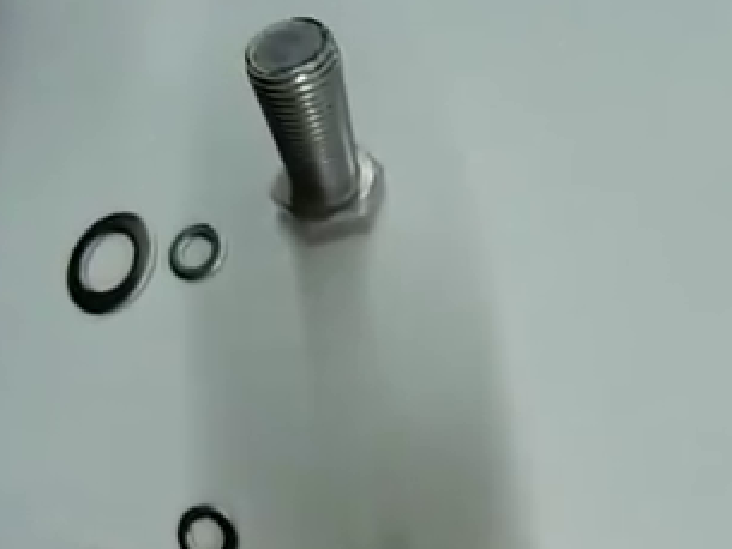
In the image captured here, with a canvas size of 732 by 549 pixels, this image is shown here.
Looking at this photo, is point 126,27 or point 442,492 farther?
point 126,27

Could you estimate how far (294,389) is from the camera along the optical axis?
0.14 meters

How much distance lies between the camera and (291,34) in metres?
0.10

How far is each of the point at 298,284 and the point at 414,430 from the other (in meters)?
0.05

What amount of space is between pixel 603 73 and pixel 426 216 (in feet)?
0.32

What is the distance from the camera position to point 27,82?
20.4cm

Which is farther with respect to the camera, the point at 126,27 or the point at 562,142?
the point at 126,27

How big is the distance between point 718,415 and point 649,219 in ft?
0.22

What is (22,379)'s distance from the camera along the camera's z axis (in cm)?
14.9

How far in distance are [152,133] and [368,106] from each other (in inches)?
3.16

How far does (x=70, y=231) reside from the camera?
0.17m

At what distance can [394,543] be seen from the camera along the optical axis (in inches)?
4.78

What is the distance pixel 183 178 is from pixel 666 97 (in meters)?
0.18

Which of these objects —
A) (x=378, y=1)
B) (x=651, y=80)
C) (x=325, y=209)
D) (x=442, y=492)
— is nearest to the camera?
(x=442, y=492)

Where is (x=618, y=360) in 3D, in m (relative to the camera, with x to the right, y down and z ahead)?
(0.073, 0.022, 0.134)

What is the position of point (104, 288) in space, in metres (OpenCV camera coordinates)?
(-0.088, 0.001, 0.156)

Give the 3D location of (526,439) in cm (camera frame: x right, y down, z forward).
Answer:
(4.4, 4.4, 12.8)

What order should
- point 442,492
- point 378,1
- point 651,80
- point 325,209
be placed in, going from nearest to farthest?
point 442,492
point 325,209
point 651,80
point 378,1

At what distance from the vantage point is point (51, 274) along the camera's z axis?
161 mm

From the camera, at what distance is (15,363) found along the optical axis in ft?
0.50

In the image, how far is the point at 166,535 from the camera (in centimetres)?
12.6

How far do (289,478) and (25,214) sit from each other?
151mm
